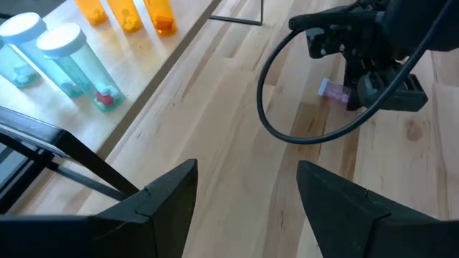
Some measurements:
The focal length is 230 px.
Please find the distance between the white cap @ x=61, y=40 and the gripper's fingertips.
About 137mm

whats the distance to the yellow bottle @ x=166, y=31 from the gripper fingers
About 185mm

